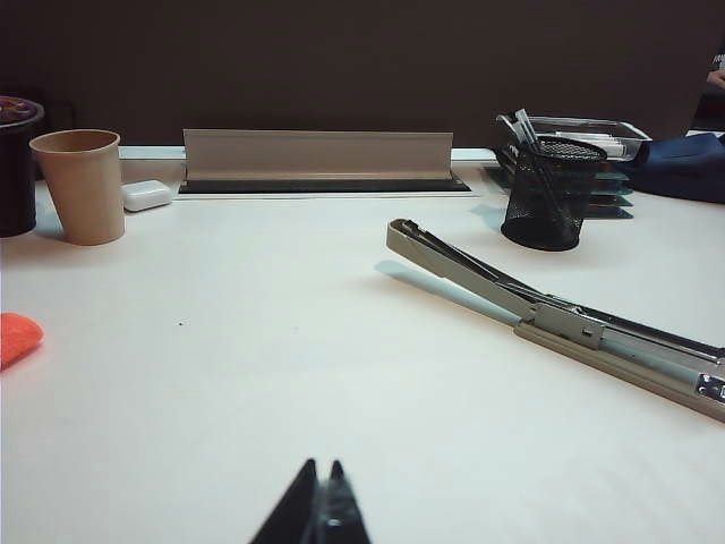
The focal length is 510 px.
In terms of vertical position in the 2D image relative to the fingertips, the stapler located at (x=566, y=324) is further up.
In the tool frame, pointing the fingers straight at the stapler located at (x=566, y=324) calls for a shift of 6 in right and 5 in down.
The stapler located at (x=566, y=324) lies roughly 13 in from the fingertips.
